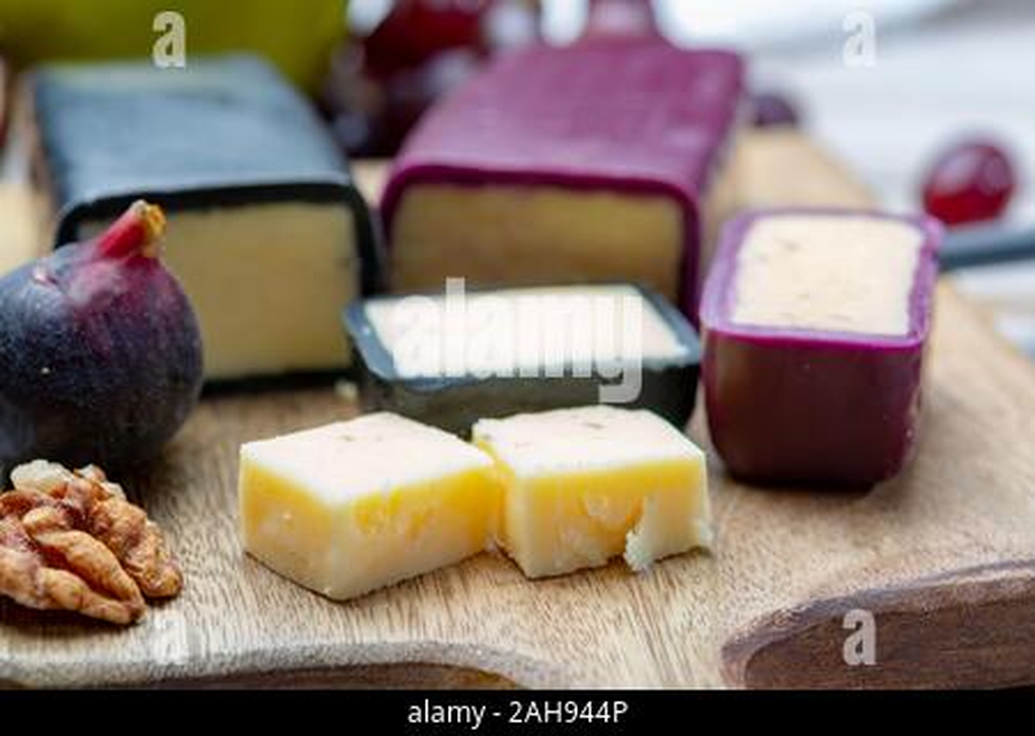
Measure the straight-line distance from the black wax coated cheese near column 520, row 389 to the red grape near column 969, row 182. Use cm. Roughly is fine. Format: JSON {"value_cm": 21}
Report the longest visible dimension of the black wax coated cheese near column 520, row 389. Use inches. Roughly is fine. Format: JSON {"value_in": 2}
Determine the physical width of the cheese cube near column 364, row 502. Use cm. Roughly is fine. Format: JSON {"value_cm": 3}
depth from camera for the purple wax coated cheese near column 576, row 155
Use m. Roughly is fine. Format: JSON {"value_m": 0.59}
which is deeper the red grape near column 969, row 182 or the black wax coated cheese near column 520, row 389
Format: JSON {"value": "red grape"}
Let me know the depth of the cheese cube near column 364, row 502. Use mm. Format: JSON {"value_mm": 490}
